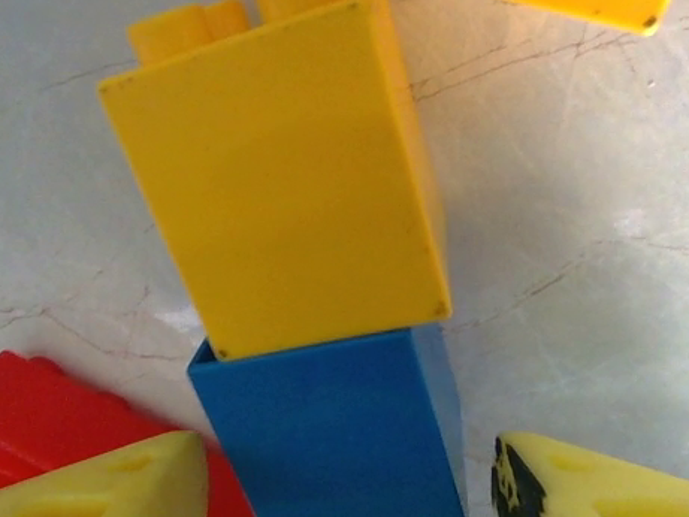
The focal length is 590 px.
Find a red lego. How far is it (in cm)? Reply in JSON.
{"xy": [23, 422], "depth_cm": 10.7}
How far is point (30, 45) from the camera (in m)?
0.096
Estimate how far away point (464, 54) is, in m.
0.088
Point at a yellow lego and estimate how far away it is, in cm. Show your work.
Location: (272, 141)
Endpoints: (231, 1), (322, 341)
Apparent size = sqrt((322 - 231)^2 + (341 - 1)^2) = 352 px
Real size: about 4.3 cm
Distance = focal length * real size / apparent size = 590 * 4.3 / 352 = 7.2 cm
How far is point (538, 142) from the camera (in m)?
0.092
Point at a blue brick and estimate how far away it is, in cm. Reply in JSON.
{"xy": [341, 434], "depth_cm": 8.3}
